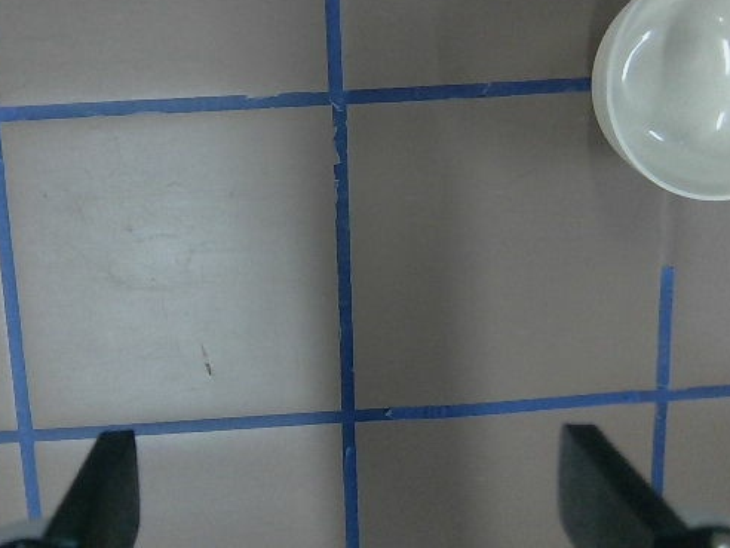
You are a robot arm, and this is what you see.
Along the tool axis, the bowl seen at <677, 66> sits beyond the tool tip by 340 millimeters.
To point right at the bowl seen at <677, 66>, I need to shift 257 millimeters right and 110 millimeters up.
